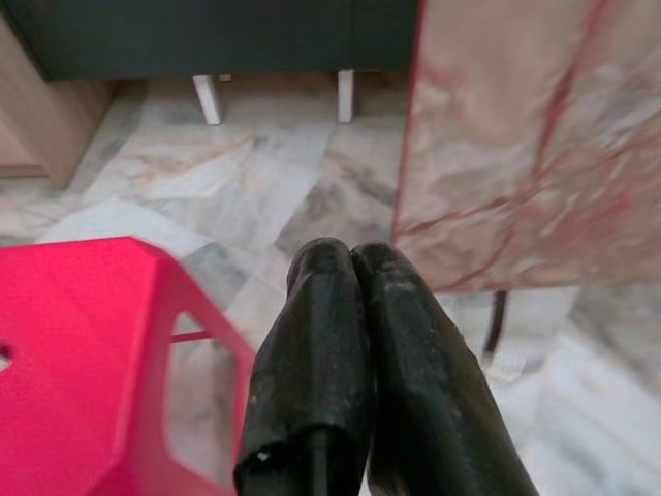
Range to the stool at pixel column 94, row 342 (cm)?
Depth: 38.5cm.
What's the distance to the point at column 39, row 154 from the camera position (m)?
Approximately 1.044m.
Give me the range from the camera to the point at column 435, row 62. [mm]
Somewhere near 360mm.
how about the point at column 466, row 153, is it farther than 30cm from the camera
Yes
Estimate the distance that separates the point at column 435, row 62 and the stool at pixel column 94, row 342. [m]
About 0.401m, straight-line.
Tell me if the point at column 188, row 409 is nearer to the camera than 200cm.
Yes
